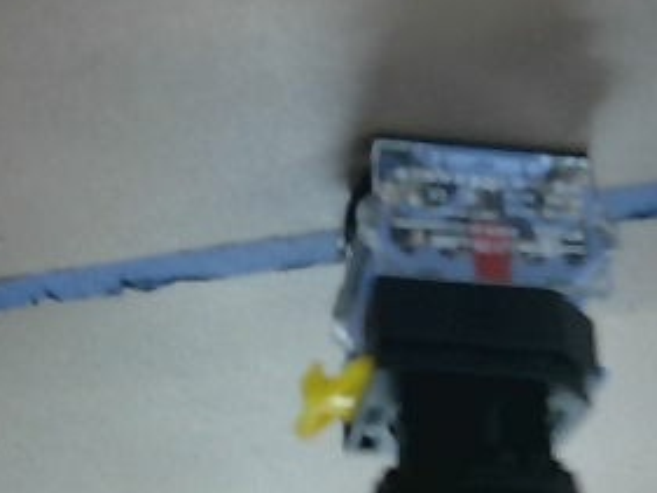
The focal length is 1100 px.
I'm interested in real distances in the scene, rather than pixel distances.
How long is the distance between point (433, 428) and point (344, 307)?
0.024m

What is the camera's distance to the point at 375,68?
0.473 feet

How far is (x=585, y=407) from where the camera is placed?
148 mm

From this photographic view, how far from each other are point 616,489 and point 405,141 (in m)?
0.164

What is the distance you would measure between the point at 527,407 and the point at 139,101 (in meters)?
0.067

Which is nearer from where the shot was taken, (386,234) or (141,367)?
(386,234)

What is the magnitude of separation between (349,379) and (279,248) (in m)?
0.041

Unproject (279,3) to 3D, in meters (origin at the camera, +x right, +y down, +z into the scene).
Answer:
(-0.006, -0.029, 0.134)

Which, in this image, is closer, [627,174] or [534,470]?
[534,470]

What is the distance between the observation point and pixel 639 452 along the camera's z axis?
0.861ft

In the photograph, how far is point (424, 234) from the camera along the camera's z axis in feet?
0.491

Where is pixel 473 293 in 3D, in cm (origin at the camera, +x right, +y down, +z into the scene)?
(2.0, 0.6, 14.7)

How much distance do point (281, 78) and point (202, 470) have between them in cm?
15.5

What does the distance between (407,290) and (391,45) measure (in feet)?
0.106

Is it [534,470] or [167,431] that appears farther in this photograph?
[167,431]

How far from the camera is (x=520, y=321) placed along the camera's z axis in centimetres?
14.5

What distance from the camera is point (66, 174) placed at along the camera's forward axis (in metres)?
0.166

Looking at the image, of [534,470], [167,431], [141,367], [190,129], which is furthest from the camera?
[167,431]

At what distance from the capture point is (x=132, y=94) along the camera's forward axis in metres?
0.150

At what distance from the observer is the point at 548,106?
0.150 metres

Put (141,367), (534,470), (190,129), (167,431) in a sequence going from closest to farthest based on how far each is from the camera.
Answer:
(534,470) → (190,129) → (141,367) → (167,431)

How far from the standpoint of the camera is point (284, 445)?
0.260m

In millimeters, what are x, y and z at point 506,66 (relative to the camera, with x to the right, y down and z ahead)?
(23, -24, 143)
